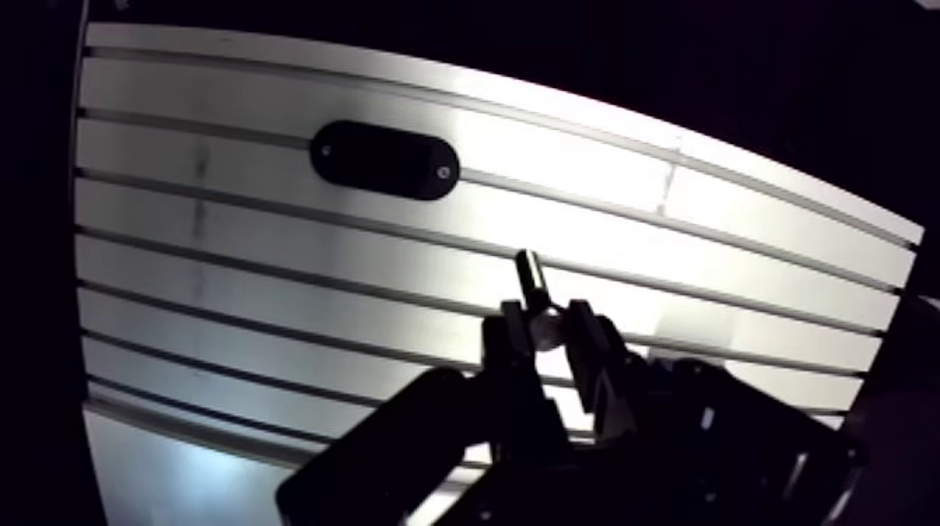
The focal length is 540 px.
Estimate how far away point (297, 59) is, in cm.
34.2
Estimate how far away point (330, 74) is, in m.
0.351
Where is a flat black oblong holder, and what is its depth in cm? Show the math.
Location: (383, 158)
Edges: (308, 146), (460, 174)
Size in the image = sqrt((460 - 308)**2 + (174 - 146)**2) = 155 px
True size ~ 10.7 cm
Depth = focal length * true size / size in the image = 540 * 10.7 / 155 = 37.3 cm
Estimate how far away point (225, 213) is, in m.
0.377
